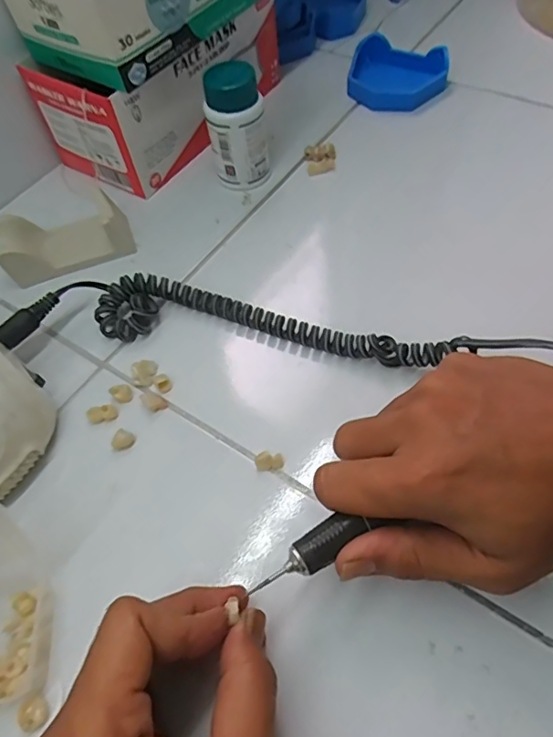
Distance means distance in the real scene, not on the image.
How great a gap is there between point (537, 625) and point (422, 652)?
0.181 feet

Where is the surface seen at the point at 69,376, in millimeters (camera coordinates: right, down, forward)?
(-135, 5, 339)

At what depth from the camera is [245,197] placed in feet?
1.391

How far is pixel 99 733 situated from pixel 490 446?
170 mm

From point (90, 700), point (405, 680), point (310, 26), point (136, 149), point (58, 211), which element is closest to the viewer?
point (90, 700)

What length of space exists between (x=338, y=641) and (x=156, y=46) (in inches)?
15.09

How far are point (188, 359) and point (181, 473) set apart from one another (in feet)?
0.259

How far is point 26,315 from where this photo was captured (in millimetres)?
332

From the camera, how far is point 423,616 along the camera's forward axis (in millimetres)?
247

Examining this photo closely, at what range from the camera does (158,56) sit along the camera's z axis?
0.362 metres

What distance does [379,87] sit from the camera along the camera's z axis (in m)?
0.464

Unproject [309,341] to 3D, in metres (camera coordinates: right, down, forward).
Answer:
(0.021, -0.017, 0.332)

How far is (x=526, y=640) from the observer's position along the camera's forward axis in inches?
9.41

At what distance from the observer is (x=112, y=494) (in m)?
0.296

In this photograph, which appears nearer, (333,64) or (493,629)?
(493,629)

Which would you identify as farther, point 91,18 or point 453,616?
point 91,18

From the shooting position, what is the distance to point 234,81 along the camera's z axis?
372 millimetres

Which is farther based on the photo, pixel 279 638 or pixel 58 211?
pixel 58 211

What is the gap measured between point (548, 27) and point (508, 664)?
567 millimetres

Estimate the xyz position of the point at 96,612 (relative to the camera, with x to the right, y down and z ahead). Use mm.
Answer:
(-91, 123, 262)

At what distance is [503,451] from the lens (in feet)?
0.673

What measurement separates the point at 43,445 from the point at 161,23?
0.288 m

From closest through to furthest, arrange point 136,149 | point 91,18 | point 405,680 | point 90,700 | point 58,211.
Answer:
1. point 90,700
2. point 405,680
3. point 91,18
4. point 136,149
5. point 58,211
